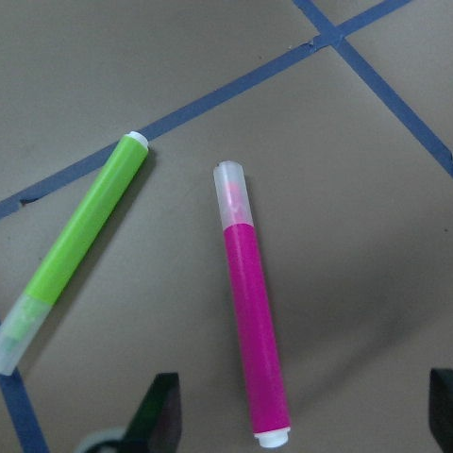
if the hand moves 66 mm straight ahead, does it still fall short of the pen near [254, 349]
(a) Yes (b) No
b
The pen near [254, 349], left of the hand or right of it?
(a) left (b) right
a
